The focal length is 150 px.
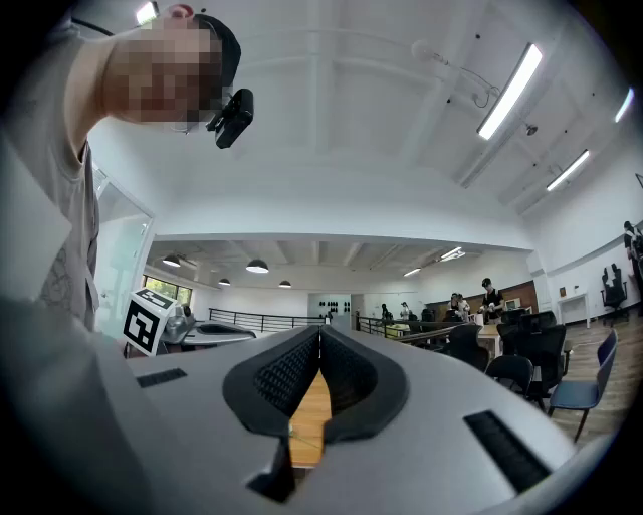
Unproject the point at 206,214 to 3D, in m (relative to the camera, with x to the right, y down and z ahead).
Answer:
(-1.583, -0.537, 1.755)

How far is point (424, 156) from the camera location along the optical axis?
2004 millimetres

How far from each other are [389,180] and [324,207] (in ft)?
3.780

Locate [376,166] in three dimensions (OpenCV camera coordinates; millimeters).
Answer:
(860, -1386, 2138)

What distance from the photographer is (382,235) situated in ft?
5.653

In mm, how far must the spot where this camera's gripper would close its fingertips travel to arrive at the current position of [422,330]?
3925

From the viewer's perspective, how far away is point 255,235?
1716mm

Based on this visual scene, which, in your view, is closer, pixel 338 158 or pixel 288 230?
pixel 288 230

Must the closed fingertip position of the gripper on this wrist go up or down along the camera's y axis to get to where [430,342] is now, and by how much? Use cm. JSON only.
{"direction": "down", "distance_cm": 174.4}

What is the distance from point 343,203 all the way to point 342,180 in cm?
41.7

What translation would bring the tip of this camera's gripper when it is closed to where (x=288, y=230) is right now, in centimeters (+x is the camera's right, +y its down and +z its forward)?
(-37.2, -31.7, 159.4)

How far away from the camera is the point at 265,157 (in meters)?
2.093

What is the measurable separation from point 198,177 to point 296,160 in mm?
1694

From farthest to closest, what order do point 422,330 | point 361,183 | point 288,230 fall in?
point 422,330
point 361,183
point 288,230

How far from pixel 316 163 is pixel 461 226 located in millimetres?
2447

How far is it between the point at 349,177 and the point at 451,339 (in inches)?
87.13

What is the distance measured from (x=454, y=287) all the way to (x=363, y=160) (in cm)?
546.4

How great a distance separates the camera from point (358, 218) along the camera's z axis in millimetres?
1796

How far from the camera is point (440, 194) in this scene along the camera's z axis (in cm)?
204.4

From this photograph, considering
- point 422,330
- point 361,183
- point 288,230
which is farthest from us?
point 422,330

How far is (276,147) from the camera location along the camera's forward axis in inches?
84.53

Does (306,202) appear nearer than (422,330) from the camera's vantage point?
Yes

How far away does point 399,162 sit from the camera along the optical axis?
86.92 inches

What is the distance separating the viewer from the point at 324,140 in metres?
2.072

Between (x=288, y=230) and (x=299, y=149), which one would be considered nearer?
(x=288, y=230)

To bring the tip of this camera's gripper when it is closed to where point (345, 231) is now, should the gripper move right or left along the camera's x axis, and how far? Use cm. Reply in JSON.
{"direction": "right", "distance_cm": 27.3}

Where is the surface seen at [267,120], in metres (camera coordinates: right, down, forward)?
(-0.812, -2.005, 1.766)
